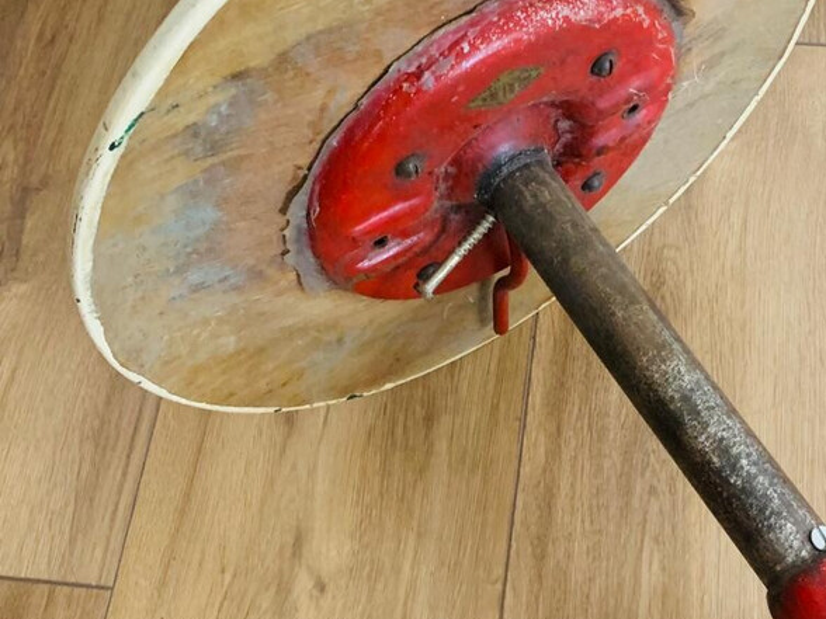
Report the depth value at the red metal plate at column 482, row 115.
Estimated at 68.5 centimetres.
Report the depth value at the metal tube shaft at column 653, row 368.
Estimated at 66.8 centimetres.
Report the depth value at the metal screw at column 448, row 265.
Estimated at 74.1 centimetres.
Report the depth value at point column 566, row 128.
Estimated at 72.7 centimetres.
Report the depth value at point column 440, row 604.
Estimated at 85.3 centimetres.
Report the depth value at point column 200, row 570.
Estimated at 86.2 centimetres.
